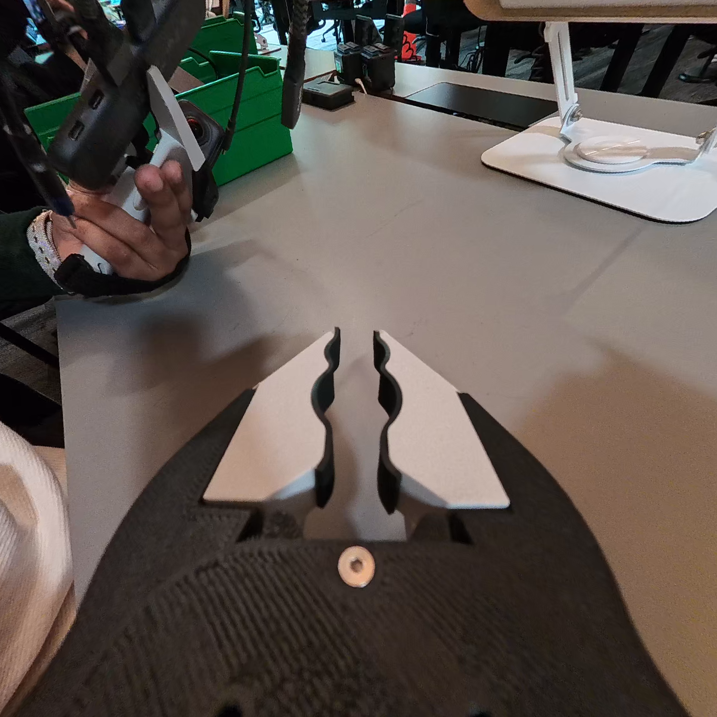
Question: quick q: the spot at pixel (708, 583) farther from cam than the spot at pixel (15, 169)? (yes/no)
Answer: no

Question: From the camera, how far is the spot at pixel (334, 161)? Use a full sentence.
Answer: From where the picture was taken, the spot at pixel (334, 161) is about 42.3 cm away.

Question: How long would a straight line from the spot at pixel (334, 161) to the spot at pixel (5, 665) be? Use a full sentence.
Answer: The 3D distance between the spot at pixel (334, 161) and the spot at pixel (5, 665) comes to 53.5 cm.

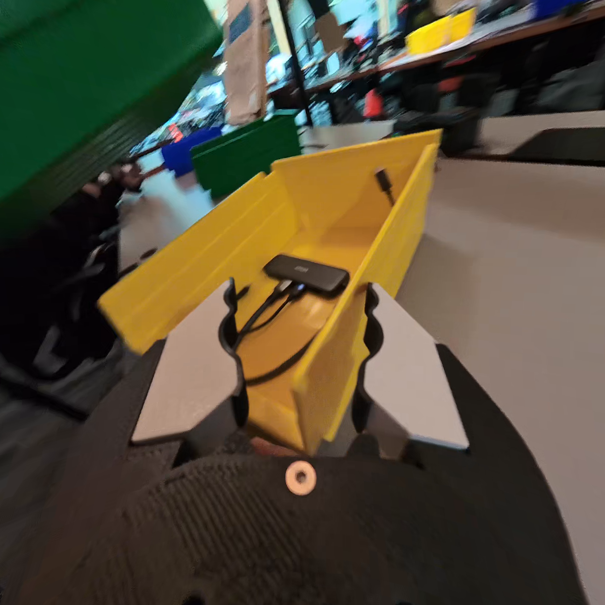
Question: quick q: the spot at pixel (348, 55) farther from cam than the spot at pixel (71, 65)? (yes/no)
Answer: yes

Question: From the camera, how far is the spot at pixel (419, 119)? Use a full sentence.
Answer: From where the picture was taken, the spot at pixel (419, 119) is about 45.4 cm away.

Question: How long would a straight line from the spot at pixel (71, 65) to the spot at pixel (419, 119) be? Use a full sentence.
Answer: The 3D distance between the spot at pixel (71, 65) and the spot at pixel (419, 119) comes to 49.4 cm.

